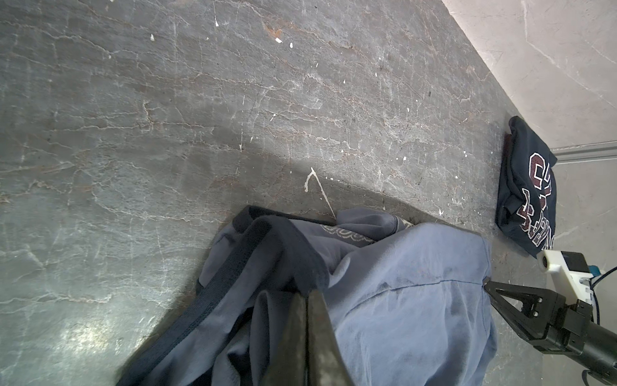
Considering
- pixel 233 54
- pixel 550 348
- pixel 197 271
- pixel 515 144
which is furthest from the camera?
pixel 515 144

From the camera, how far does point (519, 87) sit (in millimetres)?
504

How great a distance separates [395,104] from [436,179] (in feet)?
0.437

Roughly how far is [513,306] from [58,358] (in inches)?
19.91

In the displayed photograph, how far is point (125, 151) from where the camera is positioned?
0.157 m

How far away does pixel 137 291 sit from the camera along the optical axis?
0.155 metres

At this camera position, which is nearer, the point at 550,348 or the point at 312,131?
the point at 312,131

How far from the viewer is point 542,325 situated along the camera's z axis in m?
0.294

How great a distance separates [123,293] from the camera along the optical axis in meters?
0.152

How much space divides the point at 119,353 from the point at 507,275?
0.627m

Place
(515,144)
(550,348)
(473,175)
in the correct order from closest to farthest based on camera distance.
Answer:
1. (550,348)
2. (473,175)
3. (515,144)

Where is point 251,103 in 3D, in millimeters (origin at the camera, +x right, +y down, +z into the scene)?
(-54, -74, 204)

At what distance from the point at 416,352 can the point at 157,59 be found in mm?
368

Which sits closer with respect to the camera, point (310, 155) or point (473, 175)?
point (310, 155)

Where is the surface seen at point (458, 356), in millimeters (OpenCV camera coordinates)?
(189, 199, 269)

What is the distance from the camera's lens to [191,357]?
0.504 ft

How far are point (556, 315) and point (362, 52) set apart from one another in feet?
1.381

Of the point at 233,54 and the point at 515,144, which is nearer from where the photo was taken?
the point at 233,54

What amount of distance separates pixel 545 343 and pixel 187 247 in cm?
46.1

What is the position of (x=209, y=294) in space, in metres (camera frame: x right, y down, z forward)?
(-0.070, 0.072, 0.153)

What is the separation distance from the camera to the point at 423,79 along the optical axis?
1.115 feet

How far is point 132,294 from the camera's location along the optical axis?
154mm

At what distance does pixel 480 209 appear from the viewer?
40.9cm
